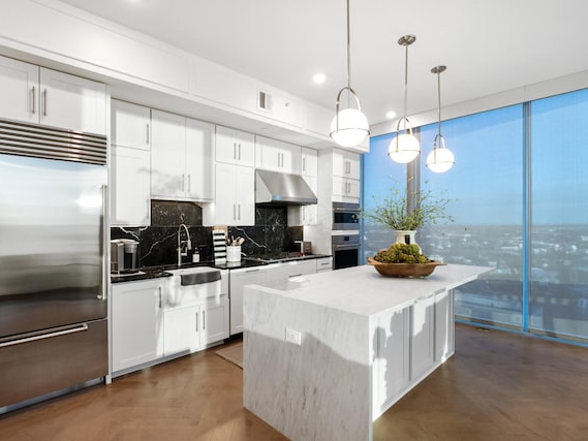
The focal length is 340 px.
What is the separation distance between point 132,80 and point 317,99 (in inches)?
92.2

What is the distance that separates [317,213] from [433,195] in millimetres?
1663

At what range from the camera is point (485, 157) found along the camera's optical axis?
4.49m

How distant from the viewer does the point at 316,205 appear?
521cm

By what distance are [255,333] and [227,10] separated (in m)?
2.40

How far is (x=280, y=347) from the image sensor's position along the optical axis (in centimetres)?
213

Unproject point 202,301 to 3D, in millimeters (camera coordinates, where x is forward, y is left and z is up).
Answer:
(3432, 940, -822)

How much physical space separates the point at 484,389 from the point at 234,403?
2009 millimetres

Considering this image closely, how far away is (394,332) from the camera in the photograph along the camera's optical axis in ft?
7.79

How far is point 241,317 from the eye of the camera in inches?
150

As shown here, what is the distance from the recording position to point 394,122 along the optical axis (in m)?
5.38

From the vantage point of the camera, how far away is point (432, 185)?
194 inches

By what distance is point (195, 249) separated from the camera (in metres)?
4.06

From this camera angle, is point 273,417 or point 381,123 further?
point 381,123

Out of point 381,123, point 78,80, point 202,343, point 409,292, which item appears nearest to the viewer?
point 409,292

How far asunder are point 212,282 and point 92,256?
1.20 metres

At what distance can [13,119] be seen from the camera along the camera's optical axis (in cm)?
230

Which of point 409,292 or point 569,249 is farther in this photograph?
point 569,249

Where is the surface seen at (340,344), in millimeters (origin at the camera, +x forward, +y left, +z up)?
(1821, -246, -662)

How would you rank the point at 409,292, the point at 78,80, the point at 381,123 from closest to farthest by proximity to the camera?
the point at 409,292 < the point at 78,80 < the point at 381,123

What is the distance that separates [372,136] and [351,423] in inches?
185

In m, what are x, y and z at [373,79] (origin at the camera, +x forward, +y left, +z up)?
(3.83, -0.89, 1.58)

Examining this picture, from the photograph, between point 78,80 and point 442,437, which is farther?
point 78,80
